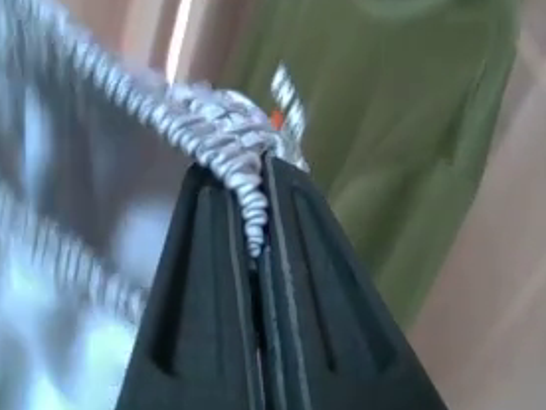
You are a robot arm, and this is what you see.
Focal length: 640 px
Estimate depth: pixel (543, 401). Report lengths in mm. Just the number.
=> 795
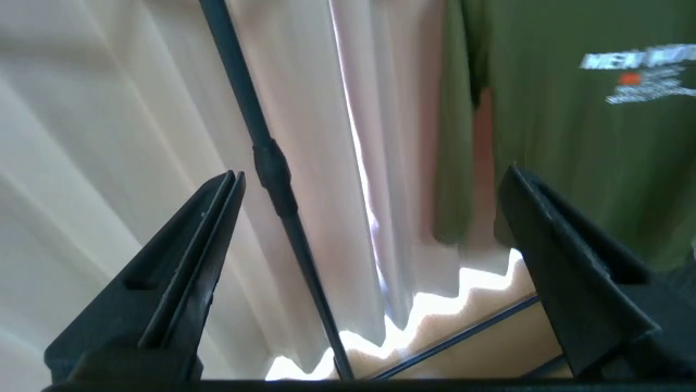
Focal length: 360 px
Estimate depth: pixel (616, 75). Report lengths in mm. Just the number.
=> 406
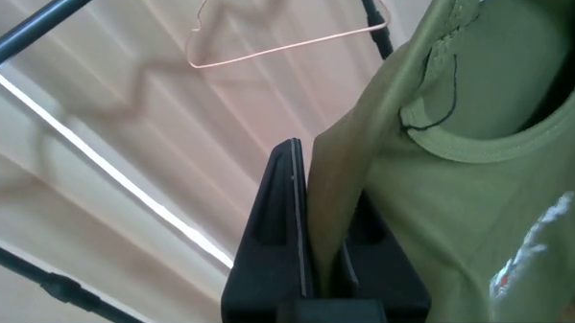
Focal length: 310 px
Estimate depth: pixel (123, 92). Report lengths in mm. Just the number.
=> 597
